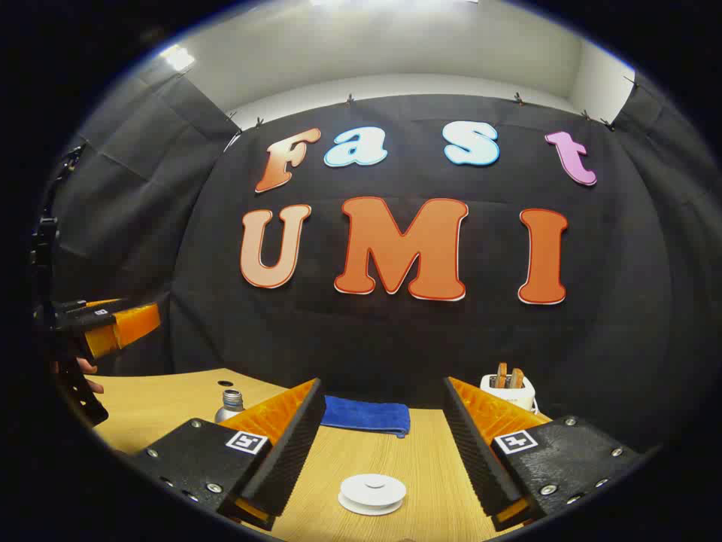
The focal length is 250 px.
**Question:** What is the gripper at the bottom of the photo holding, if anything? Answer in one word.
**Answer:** Nothing

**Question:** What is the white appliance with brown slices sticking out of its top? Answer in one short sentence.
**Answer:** It is a toaster with bread in it.

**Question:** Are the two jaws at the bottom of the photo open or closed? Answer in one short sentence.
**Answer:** The gripper is open.

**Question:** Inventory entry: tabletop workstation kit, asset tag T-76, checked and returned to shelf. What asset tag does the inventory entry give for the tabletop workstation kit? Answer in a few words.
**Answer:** Asset tag T-76

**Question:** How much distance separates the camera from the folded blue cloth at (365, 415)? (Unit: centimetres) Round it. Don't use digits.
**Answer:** fifty-one centimetres

